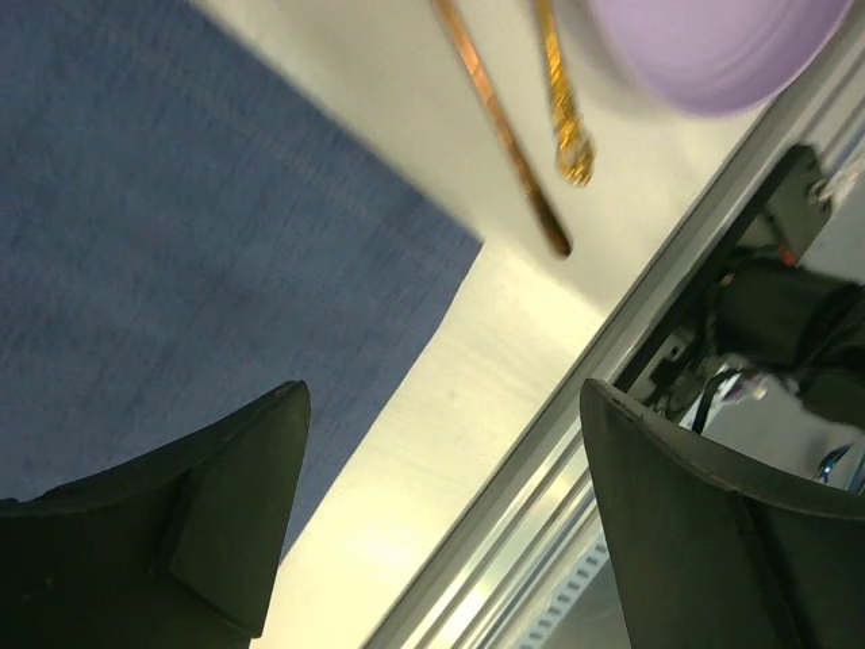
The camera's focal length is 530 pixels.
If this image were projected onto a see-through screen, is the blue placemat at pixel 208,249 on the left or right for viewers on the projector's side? left
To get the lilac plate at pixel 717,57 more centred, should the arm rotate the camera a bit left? no
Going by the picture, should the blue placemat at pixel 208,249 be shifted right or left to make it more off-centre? left
